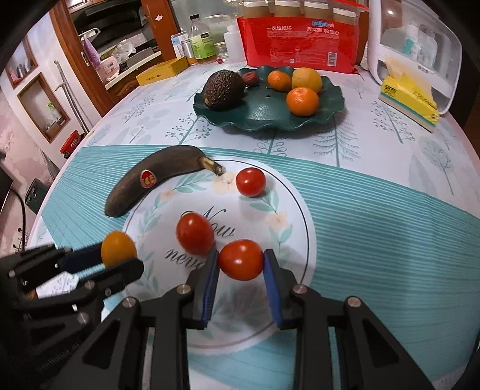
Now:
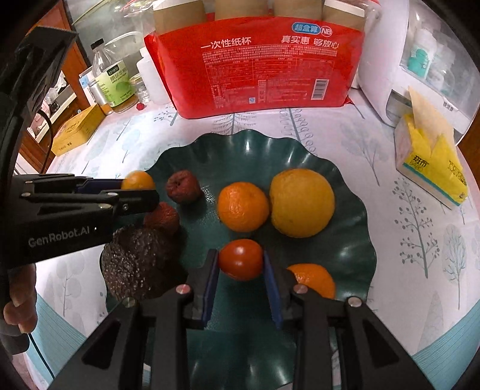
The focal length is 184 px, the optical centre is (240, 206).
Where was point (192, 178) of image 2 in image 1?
[256, 74]
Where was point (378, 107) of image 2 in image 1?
[374, 74]
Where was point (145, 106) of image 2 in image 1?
[223, 61]
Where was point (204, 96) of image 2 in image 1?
[266, 54]
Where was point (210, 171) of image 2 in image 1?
[265, 78]
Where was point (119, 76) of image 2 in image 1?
[208, 40]
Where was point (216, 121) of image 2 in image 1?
hidden
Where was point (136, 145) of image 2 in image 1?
hidden
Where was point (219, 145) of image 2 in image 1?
[271, 70]
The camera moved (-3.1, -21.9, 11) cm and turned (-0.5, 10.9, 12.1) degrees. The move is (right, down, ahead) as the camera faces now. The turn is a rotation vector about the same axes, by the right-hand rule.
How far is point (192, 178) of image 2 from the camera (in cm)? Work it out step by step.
Match in image 1: (256, 74)
Lens distortion: too large to triangulate
Depth ≈ 16.1 cm
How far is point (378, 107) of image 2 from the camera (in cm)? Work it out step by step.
Match in image 1: (374, 74)
Lens distortion: too large to triangulate
Depth ≈ 20.6 cm
